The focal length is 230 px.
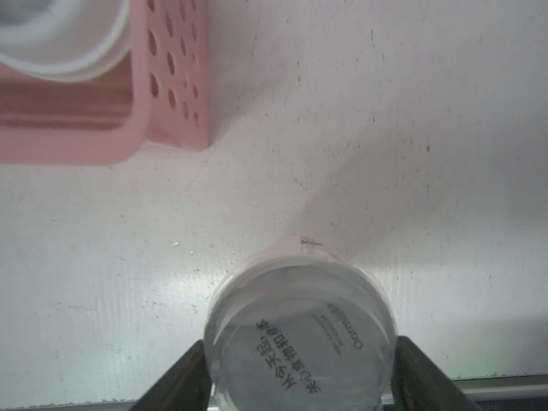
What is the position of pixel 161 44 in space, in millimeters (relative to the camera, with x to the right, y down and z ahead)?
(-45, -60, 97)

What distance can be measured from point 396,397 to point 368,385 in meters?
0.010

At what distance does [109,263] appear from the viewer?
17.4cm

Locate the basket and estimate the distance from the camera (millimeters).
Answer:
(140, 107), 83 millimeters

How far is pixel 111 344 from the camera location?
0.179m

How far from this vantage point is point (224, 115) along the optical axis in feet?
0.533

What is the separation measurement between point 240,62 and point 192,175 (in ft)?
0.259

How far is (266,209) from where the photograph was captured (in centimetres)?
16.7

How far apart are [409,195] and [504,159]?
0.072m

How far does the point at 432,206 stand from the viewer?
16.4cm

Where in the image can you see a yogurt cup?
(300, 331)

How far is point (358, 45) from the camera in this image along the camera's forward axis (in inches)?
6.19

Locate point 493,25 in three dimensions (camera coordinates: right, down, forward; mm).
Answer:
(150, -115, 154)

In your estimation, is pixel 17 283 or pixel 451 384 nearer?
pixel 451 384

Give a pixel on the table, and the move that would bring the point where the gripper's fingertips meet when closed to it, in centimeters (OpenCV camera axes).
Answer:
[403, 124], offset (8.6, -10.7, 6.7)

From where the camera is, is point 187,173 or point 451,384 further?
point 187,173

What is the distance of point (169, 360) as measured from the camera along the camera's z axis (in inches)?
7.05

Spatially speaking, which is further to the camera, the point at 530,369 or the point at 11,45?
the point at 530,369

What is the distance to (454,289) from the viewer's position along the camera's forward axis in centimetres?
16.7

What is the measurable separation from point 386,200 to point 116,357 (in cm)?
23.4
